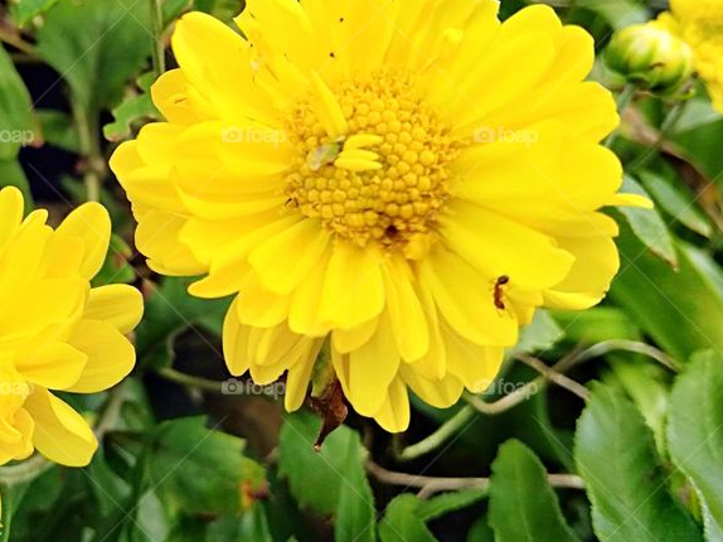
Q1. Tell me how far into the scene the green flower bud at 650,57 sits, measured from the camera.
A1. 170 mm

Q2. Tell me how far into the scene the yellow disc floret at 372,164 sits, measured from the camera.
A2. 134 mm

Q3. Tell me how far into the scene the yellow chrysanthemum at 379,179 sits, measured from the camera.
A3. 138 mm

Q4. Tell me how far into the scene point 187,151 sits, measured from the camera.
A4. 134 mm

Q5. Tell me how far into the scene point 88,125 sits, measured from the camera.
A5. 209 mm

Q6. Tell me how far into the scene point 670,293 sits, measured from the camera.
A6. 183 mm

